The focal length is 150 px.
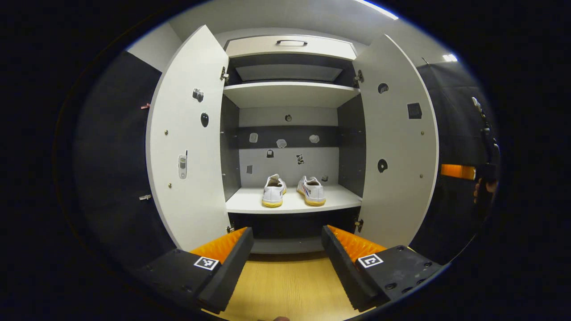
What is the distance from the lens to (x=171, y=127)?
0.181 metres

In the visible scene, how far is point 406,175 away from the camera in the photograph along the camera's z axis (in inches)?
8.77

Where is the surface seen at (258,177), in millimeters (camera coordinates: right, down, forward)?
(-132, 89, 678)

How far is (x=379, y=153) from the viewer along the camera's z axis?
33.1 centimetres

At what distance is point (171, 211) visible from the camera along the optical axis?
0.168 meters

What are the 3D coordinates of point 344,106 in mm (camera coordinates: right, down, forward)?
(264, -281, 557)

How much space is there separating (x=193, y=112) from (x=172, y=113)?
0.072m

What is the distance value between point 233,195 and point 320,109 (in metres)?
0.614

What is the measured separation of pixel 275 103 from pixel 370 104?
40.4 centimetres

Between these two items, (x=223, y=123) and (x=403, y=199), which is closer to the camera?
(x=403, y=199)

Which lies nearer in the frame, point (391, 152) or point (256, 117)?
point (391, 152)

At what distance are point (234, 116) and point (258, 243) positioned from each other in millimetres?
603

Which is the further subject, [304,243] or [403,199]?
[304,243]

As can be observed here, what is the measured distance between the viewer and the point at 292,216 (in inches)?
26.51

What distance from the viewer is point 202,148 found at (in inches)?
11.75

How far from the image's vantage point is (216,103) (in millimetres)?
347

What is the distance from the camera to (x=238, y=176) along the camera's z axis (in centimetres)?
64.6

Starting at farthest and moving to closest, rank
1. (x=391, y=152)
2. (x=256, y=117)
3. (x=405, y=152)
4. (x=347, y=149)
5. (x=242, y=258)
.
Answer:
(x=256, y=117) → (x=347, y=149) → (x=391, y=152) → (x=405, y=152) → (x=242, y=258)

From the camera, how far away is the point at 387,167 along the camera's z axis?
0.293m

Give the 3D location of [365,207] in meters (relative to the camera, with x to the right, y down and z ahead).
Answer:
(0.256, 0.167, 0.382)

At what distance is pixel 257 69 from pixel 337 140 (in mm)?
543

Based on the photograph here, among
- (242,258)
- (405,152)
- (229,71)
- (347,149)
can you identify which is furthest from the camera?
(347,149)

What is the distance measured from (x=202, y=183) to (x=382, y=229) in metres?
0.477
